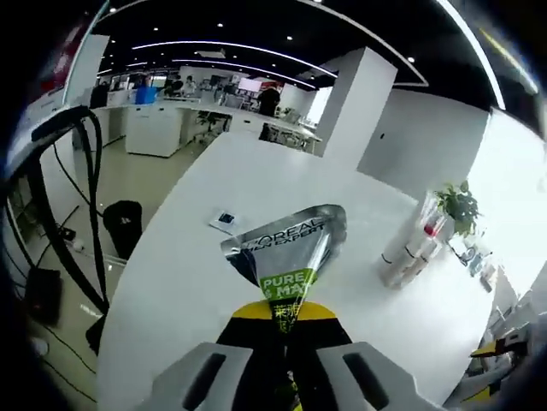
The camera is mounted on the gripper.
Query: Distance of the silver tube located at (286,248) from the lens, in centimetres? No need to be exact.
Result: The silver tube located at (286,248) sits about 10 centimetres away.
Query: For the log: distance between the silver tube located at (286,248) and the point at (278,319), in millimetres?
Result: 41 millimetres or so.
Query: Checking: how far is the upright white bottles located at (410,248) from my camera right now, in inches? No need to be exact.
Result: It's about 10 inches away.
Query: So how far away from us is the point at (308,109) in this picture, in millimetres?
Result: It's roughly 5041 millimetres from the lens.
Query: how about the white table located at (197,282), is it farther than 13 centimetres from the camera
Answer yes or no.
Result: Yes.
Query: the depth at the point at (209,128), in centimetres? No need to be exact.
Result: About 311 centimetres from the camera.
